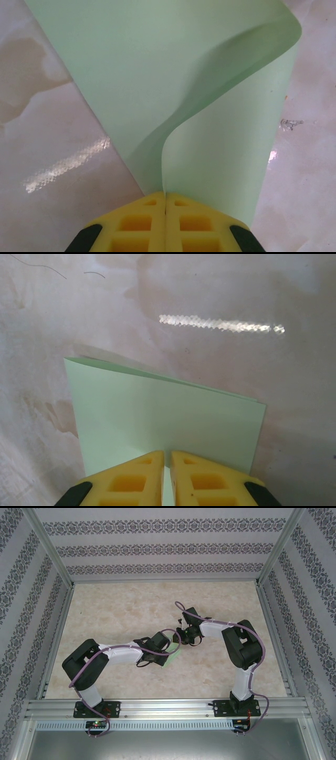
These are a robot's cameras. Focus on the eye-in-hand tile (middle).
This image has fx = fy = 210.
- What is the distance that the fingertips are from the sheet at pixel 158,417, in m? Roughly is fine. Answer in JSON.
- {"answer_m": 0.02}
